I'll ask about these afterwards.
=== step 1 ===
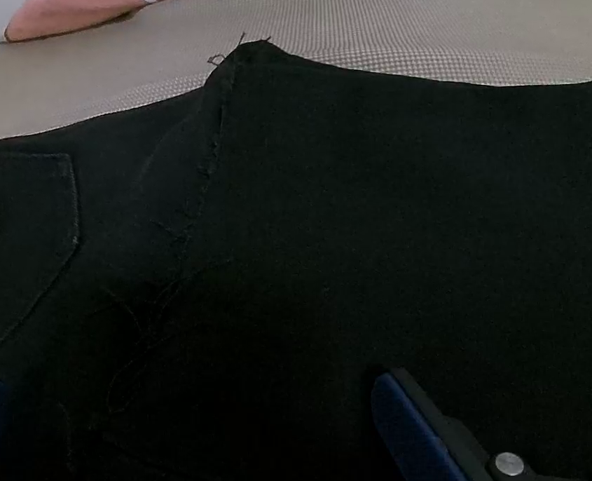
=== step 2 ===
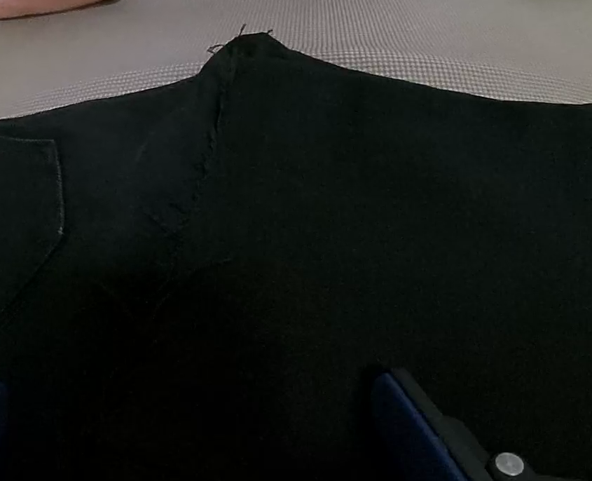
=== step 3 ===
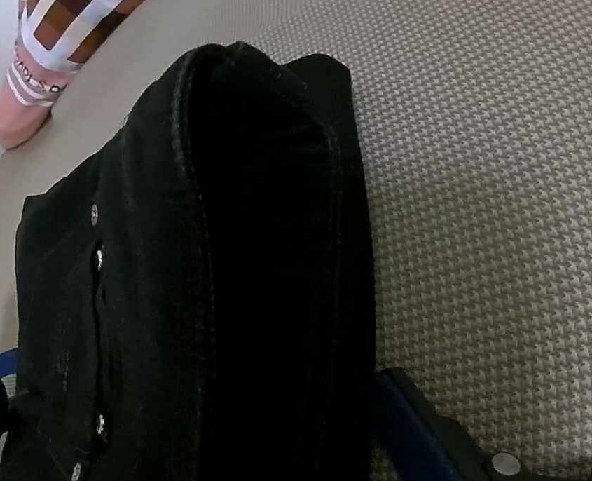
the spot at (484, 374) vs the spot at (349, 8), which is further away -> the spot at (349, 8)
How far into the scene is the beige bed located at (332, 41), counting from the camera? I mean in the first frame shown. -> approximately 276mm
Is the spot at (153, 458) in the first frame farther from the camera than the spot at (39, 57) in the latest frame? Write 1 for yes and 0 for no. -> 0
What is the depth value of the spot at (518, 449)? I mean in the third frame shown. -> approximately 99mm
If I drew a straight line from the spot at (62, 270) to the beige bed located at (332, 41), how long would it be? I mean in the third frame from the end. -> approximately 226mm
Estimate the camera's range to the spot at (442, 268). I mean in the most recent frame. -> approximately 132mm
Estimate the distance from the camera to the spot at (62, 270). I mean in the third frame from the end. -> approximately 157mm
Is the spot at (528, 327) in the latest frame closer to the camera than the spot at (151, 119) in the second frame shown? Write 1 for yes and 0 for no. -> 1
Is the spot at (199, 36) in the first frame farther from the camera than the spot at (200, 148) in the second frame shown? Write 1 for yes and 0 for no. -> 1
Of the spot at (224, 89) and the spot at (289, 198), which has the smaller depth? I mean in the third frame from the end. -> the spot at (289, 198)
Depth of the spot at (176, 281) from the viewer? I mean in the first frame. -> approximately 149mm
